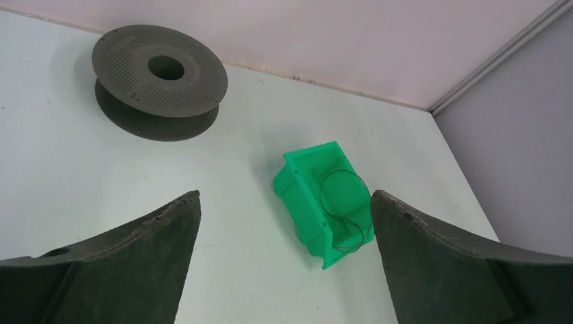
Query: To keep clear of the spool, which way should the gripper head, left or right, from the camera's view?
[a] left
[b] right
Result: b
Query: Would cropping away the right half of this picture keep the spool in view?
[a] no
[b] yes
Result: b
